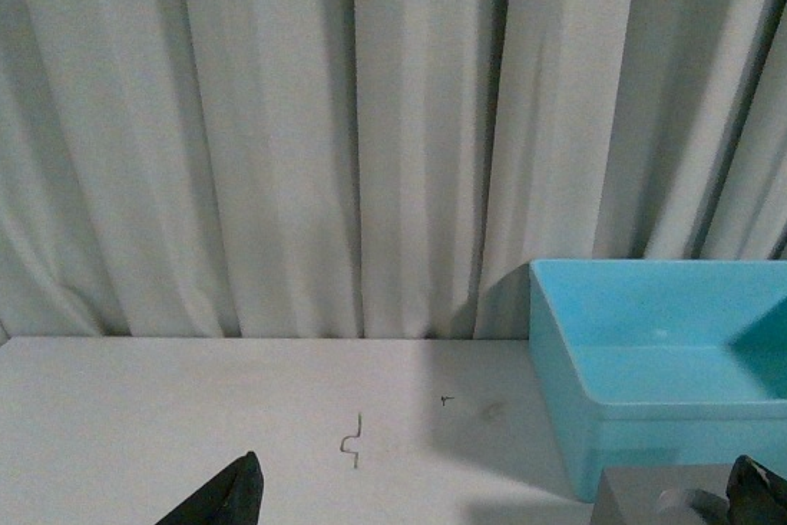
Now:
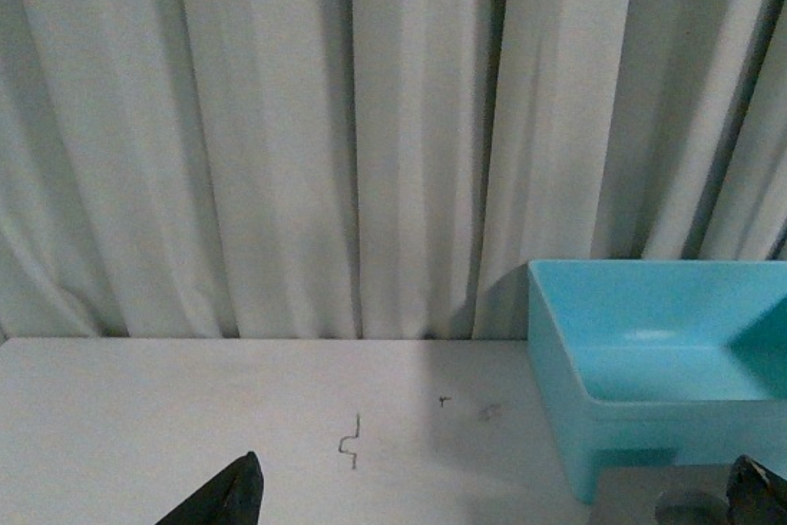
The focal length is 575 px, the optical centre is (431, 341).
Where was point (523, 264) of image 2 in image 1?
[525, 264]
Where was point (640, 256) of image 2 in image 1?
[641, 255]
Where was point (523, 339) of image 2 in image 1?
[525, 338]
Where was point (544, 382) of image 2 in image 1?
[545, 381]
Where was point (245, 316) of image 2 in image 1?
[247, 315]
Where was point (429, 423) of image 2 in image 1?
[430, 422]
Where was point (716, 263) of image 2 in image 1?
[717, 262]
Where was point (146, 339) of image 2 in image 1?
[148, 338]
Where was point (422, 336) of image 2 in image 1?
[423, 335]
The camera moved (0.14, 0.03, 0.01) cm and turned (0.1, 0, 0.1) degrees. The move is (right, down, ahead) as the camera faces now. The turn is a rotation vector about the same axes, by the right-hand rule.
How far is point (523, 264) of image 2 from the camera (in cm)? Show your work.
Match in image 1: (525, 264)
Lens distortion: small
With the camera's turn undone = (525, 264) rotated by (-0.1, 0, -0.1) degrees = (525, 265)
Shift in x = 525 − 523 = 2 px, too small to triangulate
Depth by eye ≈ 57.8 cm
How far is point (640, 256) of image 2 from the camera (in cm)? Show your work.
Match in image 1: (641, 255)
Lens distortion: small
With the camera's turn undone = (641, 255) rotated by (-0.1, 0, -0.1) degrees = (641, 256)
Shift in x = 641 − 640 = 1 px, too small to triangulate
Depth by eye ≈ 59.9 cm
